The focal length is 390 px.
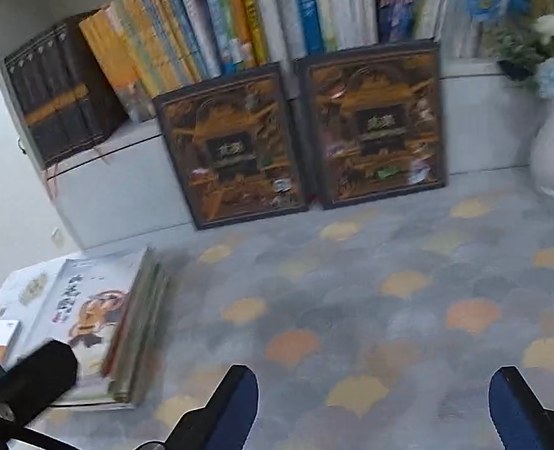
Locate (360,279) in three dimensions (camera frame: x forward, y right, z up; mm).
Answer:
(458, 100, -65)

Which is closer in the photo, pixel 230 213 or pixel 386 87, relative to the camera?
pixel 386 87

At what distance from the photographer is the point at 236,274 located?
1.747 feet

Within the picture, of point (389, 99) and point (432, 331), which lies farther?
point (389, 99)

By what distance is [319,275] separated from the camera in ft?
1.59

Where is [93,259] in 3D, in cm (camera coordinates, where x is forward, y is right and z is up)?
(55.0, -28.3, -4.4)

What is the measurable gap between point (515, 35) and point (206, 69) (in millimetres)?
464

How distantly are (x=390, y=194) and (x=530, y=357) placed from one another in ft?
1.11

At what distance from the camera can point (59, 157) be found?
0.65 meters

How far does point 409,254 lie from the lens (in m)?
0.47

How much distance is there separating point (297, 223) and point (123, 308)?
28.6 centimetres

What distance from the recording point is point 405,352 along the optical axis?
35.4cm

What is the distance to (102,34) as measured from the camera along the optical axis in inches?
21.69

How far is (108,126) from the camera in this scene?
2.091ft

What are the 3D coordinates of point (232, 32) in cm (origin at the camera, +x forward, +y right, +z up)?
(55.3, -8.1, 29.3)

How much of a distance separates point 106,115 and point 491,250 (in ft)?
2.11

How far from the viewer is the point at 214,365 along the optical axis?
0.41 m

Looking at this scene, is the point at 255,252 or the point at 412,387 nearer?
the point at 412,387

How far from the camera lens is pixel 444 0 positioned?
48.2 cm

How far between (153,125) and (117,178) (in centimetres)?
12.1

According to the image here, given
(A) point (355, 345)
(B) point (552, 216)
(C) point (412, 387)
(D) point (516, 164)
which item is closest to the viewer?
(C) point (412, 387)

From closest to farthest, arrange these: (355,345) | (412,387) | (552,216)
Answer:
(412,387) → (355,345) → (552,216)

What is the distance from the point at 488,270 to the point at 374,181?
0.748 ft
